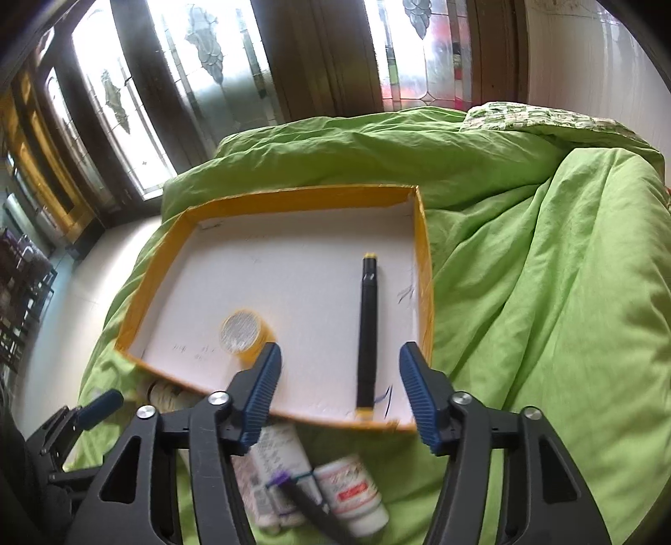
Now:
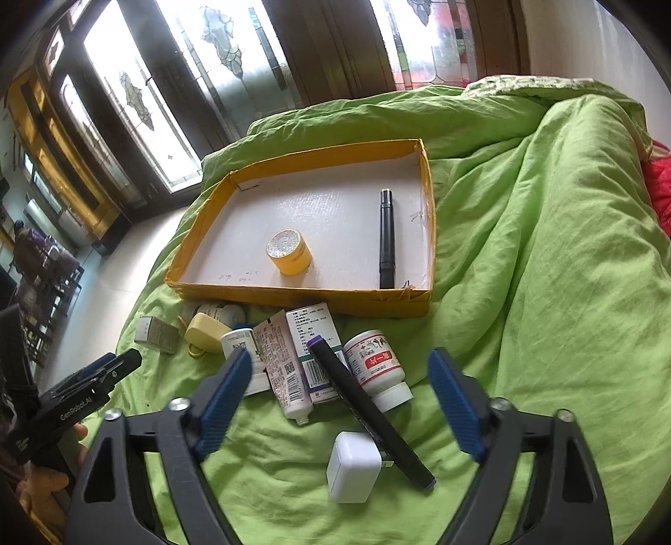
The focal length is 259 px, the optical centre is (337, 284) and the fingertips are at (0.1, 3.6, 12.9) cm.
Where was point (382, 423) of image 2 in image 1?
[352, 542]
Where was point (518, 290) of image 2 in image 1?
[516, 405]
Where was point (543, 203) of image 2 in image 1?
[558, 288]
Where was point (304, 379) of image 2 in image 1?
[271, 500]
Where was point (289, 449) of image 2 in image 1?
out of view
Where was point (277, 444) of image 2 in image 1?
out of view
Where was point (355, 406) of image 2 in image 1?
[324, 532]
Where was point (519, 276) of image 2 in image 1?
[518, 386]
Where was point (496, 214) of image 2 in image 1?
[502, 296]
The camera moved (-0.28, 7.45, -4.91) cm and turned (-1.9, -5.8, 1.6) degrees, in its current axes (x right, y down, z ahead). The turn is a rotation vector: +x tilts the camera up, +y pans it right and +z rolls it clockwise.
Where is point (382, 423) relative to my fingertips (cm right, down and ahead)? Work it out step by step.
Same point in image 1: (352, 542)
Lens distortion: too large to triangulate
Depth ≈ 15.3 cm
Right of the camera ≈ 3.0 cm
Down from the camera ≈ 9.3 cm
From the fingertips = (right, down, depth) − fingertips = (3.0, 9.3, 15.3) − (0.1, 3.6, 12.9) = (2.9, 5.7, 2.4) cm
Would closing now pinch that exact spot? no
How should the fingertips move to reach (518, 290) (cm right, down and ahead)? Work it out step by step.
Same point in image 1: (516, 405)
Lens distortion: too large to triangulate
Depth ≈ 17.9 cm
Right of the camera ≈ 15.3 cm
Down from the camera ≈ 0.5 cm
From the fingertips = (right, down, depth) − fingertips = (15.3, 0.5, 17.9) − (0.1, 3.6, 12.9) = (15.2, -3.1, 5.0) cm
Would closing now pinch that exact spot? no
